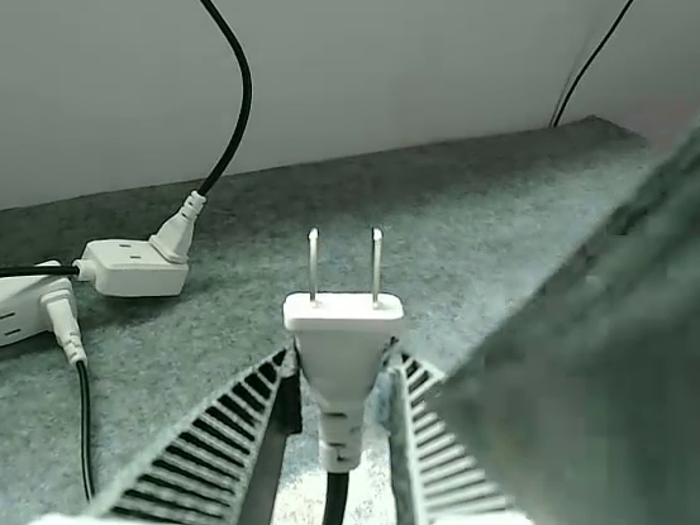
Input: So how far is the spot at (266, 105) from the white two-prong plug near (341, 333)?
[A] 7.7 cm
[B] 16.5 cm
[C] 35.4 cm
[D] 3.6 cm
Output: C
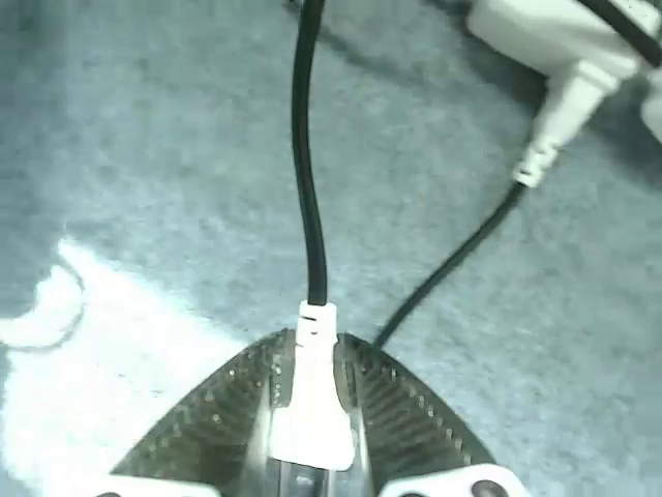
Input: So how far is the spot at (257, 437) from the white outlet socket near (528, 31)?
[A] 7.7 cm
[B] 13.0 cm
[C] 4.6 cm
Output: B
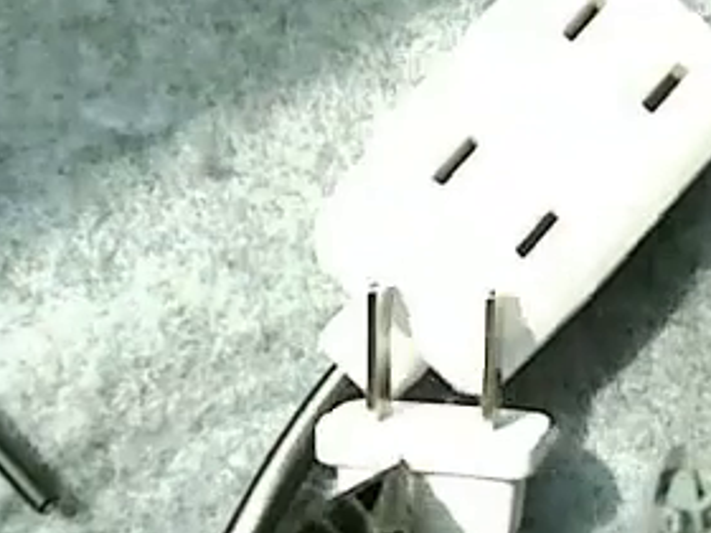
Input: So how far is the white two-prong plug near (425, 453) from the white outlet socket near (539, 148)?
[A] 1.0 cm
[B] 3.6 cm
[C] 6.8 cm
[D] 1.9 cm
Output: B
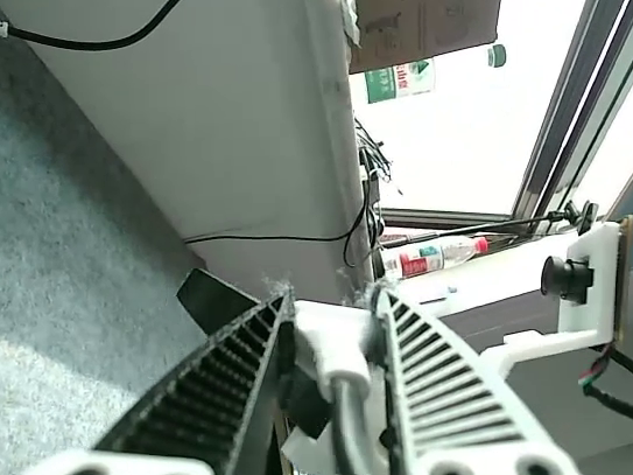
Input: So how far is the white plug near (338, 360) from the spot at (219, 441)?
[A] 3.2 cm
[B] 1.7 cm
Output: A
